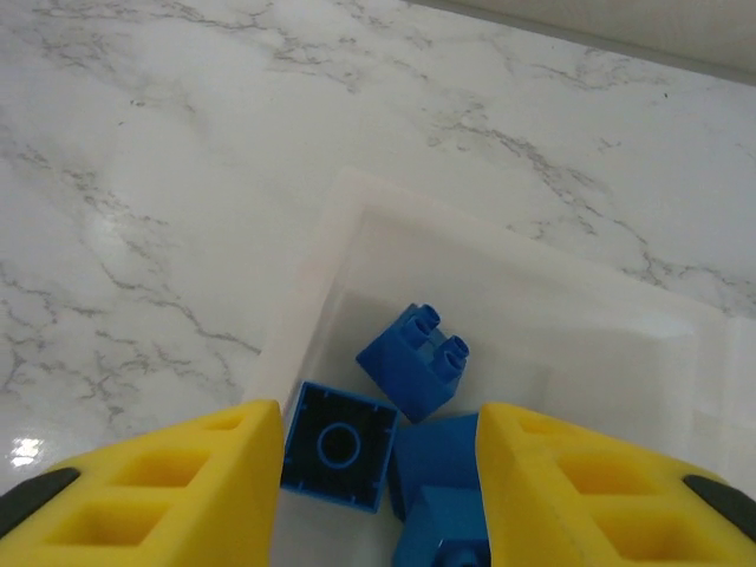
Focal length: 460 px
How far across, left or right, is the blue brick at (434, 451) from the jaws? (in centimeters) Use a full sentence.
The side-to-side move that centers the gripper on the blue brick at (434, 451) is 1.7 centimeters right.
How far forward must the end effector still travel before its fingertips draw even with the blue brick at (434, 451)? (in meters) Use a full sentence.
Looking down the gripper's axis, the fingertips are behind the blue brick at (434, 451) by 0.036 meters.
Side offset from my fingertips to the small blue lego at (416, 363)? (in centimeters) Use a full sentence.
To line the gripper up with the small blue lego at (416, 363), it needs to move 1.2 centimeters right.
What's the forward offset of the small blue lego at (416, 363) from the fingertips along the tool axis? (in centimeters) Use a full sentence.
The approach-axis offset between the TCP and the small blue lego at (416, 363) is 6.3 centimeters.
